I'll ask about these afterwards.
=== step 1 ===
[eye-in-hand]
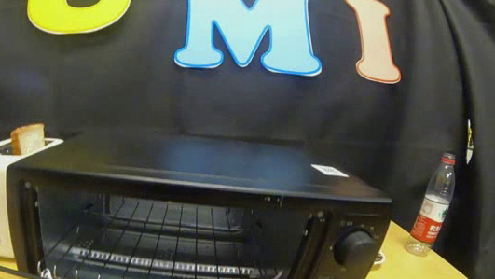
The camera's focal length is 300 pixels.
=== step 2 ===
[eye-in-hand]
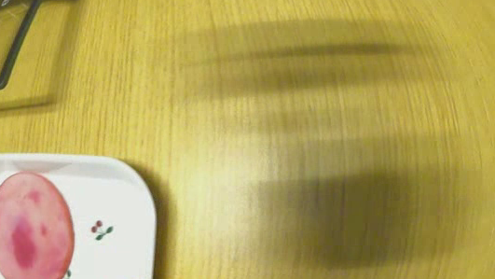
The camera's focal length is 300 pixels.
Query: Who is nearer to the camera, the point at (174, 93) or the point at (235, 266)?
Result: the point at (235, 266)
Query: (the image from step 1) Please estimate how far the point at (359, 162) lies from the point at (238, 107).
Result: approx. 38 cm
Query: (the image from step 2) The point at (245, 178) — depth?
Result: approx. 16 cm
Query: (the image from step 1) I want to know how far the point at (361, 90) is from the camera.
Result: approx. 76 cm
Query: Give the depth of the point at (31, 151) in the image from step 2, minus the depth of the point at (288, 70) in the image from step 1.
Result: -54 cm
